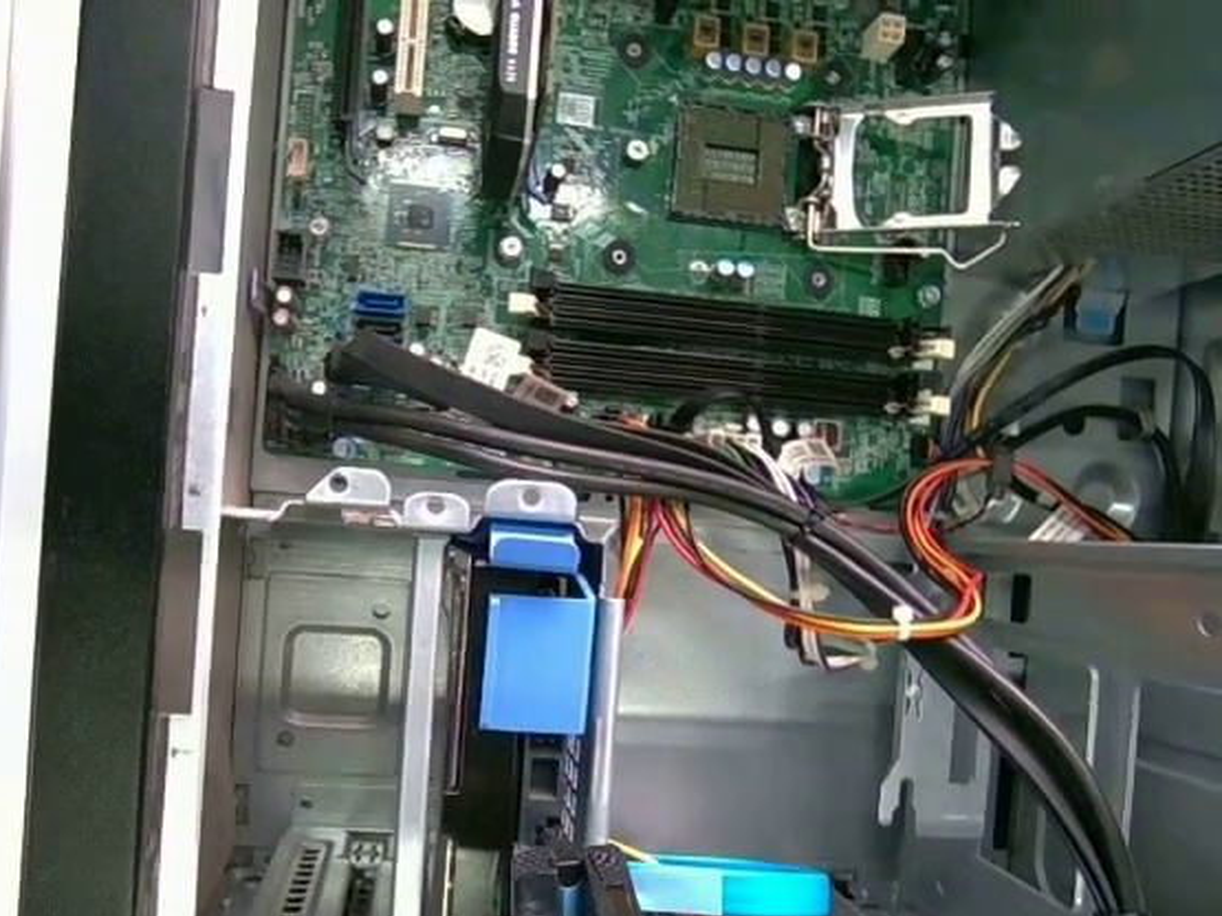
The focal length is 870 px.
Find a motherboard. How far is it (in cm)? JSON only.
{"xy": [544, 192], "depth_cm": 30.5}
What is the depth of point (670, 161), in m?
0.31
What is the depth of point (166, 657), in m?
0.15
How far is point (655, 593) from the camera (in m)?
0.33
